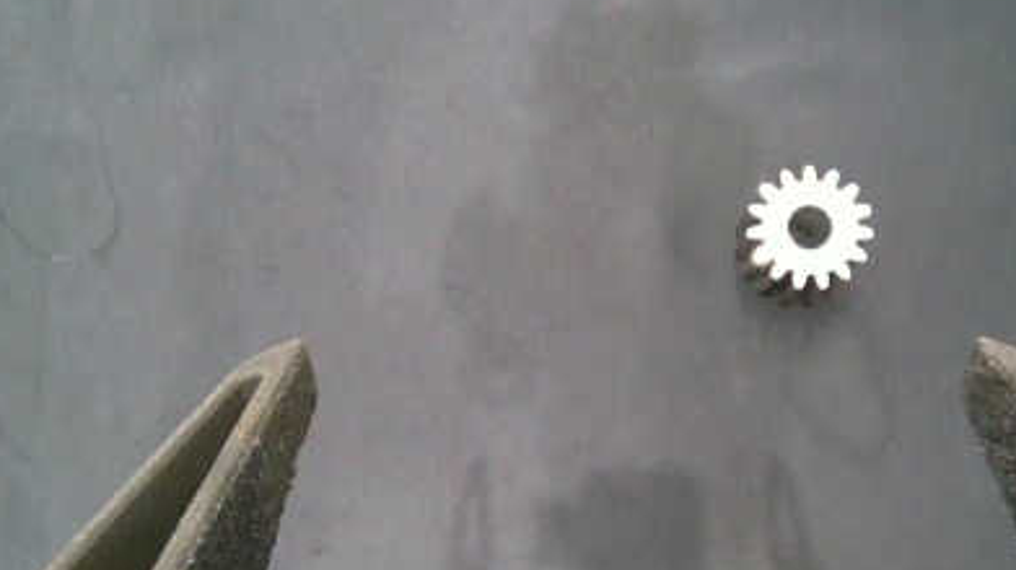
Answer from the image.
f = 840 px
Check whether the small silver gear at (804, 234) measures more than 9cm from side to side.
Nope.
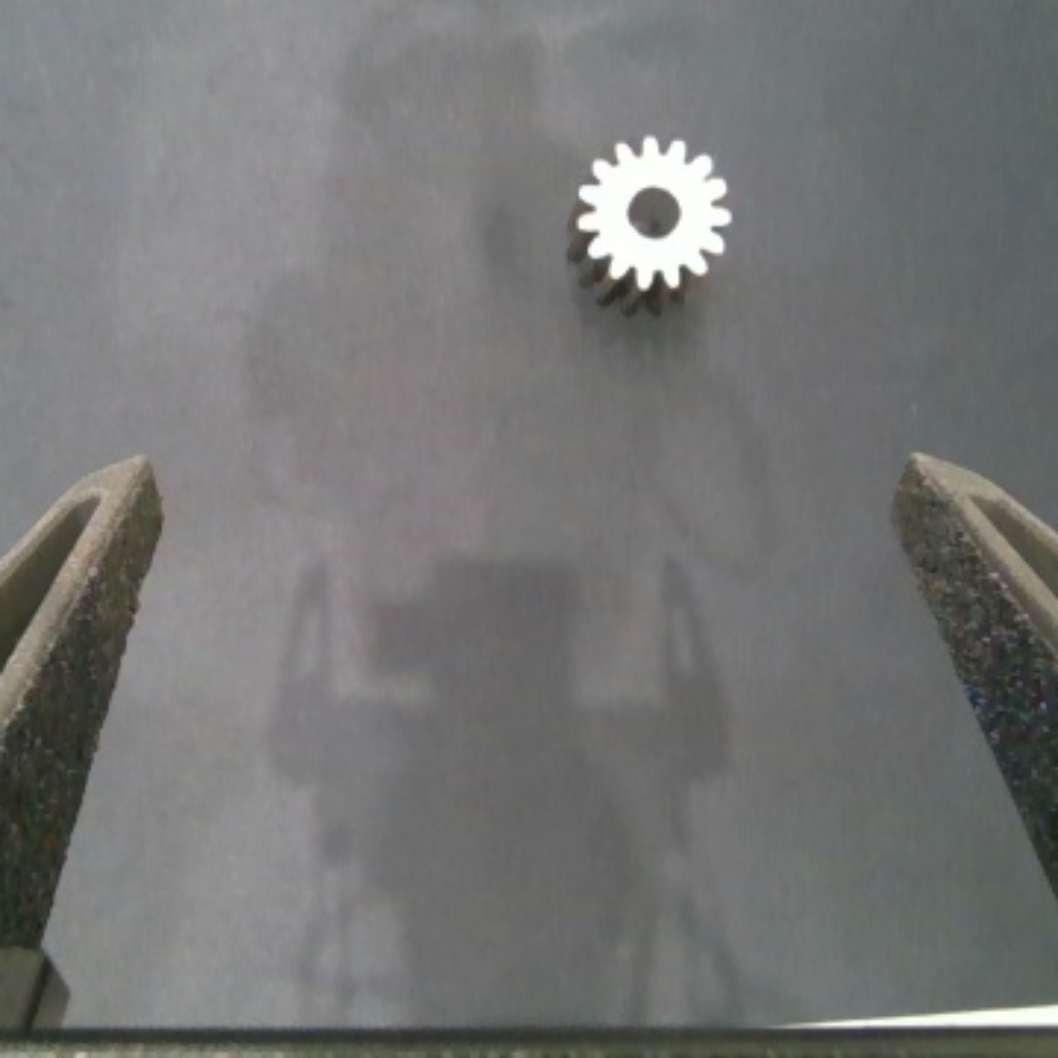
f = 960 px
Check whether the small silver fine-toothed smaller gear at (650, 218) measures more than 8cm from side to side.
Nope.
